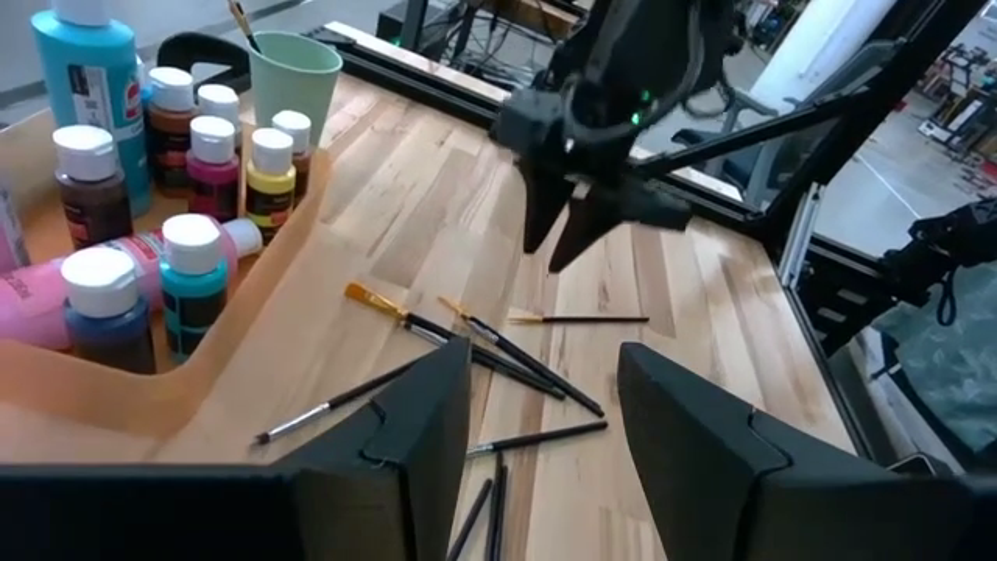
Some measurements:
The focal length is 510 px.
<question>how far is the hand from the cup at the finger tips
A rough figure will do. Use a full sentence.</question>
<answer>The distance separating the cup from the fingertips is 44 cm.</answer>
